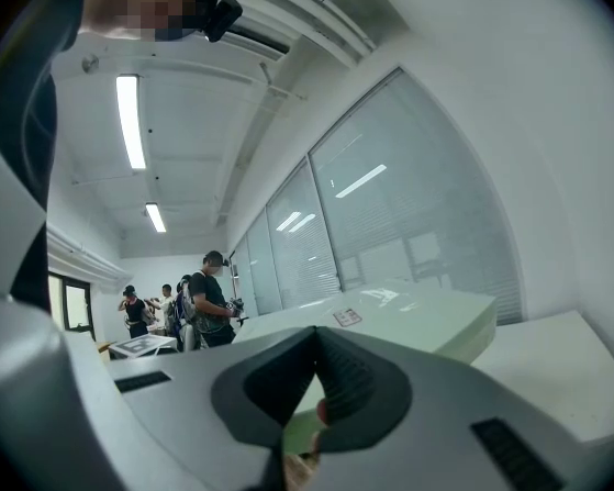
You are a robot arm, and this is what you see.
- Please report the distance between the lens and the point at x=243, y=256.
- 3.32 m
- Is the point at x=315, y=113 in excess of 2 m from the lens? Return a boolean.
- false
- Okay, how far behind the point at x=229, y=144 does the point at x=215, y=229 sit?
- 2.32 m
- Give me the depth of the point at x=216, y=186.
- 3.27 m
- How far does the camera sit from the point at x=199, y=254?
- 4.21 m
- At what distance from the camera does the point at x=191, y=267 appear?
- 4.01 m
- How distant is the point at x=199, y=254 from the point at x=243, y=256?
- 1.92 m
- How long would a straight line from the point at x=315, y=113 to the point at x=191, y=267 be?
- 4.57 m
